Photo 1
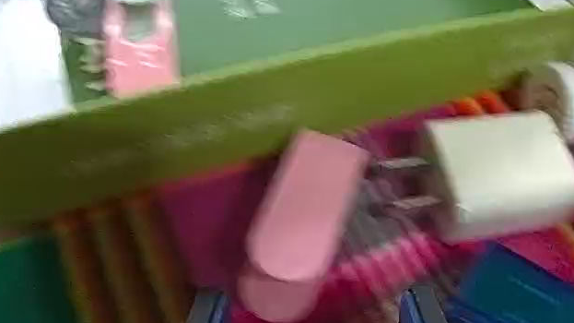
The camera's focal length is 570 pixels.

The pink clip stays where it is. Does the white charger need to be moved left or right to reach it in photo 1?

left

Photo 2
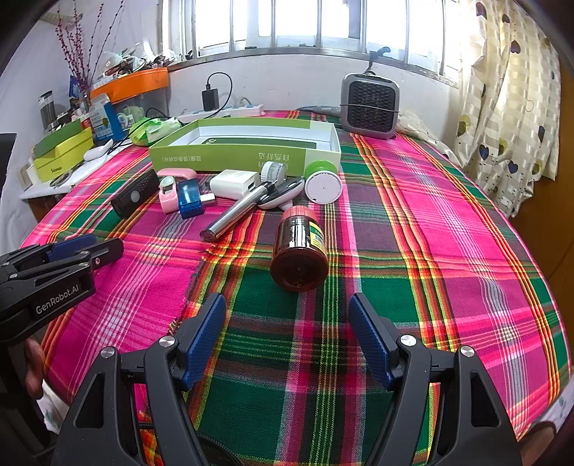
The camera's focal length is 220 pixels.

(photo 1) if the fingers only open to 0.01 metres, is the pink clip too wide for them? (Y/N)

Y

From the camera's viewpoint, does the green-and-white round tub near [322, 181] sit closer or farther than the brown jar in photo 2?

farther

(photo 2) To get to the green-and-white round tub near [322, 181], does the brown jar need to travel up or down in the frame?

up

